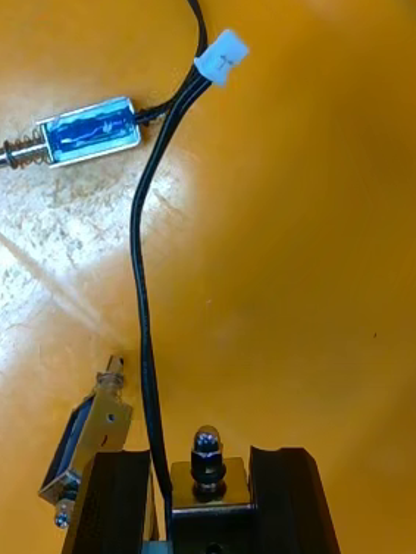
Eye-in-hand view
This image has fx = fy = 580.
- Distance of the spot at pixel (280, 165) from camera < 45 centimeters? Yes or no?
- yes
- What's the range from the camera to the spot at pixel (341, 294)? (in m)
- 0.201 meters from the camera.
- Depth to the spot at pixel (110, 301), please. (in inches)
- It's roughly 7.8 inches from the lens.
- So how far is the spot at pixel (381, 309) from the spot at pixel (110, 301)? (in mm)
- Roughly 93 millimeters in a straight line.
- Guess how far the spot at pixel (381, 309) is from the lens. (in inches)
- Looks like 8.0 inches.
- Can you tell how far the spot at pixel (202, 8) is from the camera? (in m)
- 0.180 meters, roughly.
